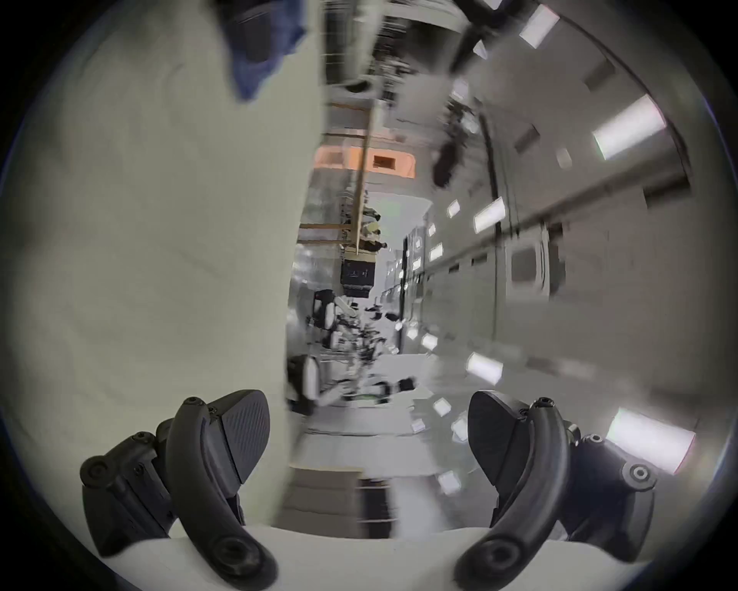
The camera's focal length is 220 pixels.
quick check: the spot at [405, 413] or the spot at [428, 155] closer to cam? The spot at [405, 413].
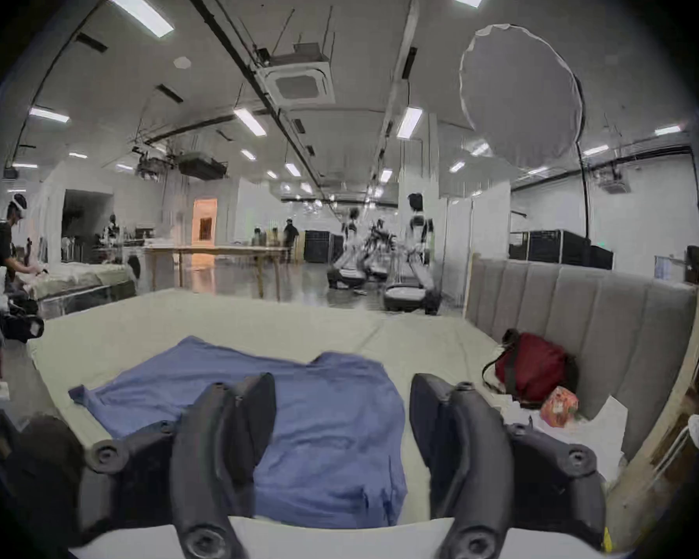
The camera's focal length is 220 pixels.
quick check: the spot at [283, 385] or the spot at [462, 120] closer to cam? The spot at [283, 385].
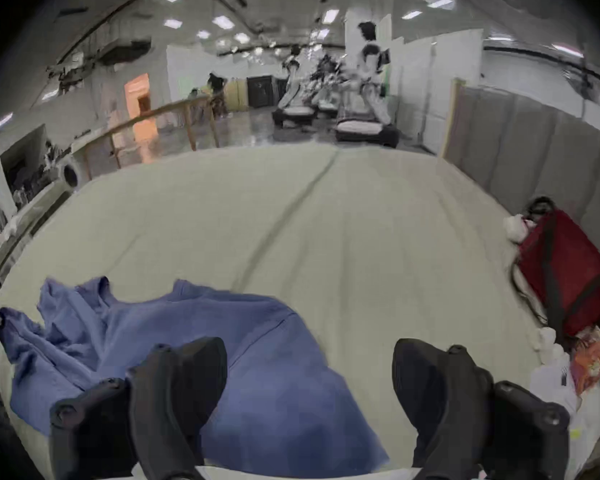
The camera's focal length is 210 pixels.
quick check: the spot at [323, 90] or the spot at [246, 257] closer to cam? The spot at [246, 257].
